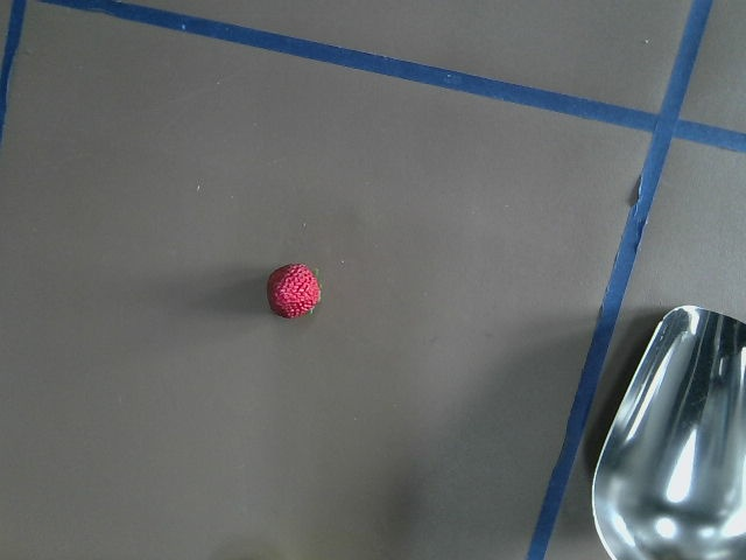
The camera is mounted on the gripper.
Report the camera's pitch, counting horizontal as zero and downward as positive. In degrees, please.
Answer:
~81 deg.
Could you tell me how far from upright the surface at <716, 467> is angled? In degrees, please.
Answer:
~82 deg.
